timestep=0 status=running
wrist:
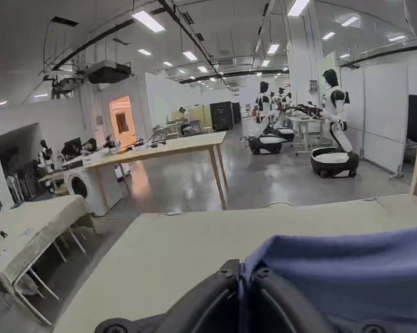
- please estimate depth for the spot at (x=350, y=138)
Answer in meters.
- 2.79 meters
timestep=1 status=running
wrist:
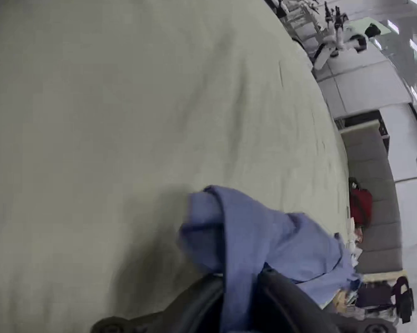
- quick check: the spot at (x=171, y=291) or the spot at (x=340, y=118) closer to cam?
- the spot at (x=171, y=291)
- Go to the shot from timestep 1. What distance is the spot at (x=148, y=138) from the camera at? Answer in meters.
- 0.11 meters
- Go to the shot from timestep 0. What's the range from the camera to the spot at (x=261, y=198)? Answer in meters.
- 2.00 meters
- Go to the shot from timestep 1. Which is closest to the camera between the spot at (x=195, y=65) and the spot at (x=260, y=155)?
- the spot at (x=195, y=65)
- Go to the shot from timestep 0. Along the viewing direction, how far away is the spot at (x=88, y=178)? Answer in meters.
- 2.03 meters
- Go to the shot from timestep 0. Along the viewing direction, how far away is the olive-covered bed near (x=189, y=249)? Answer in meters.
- 0.77 meters
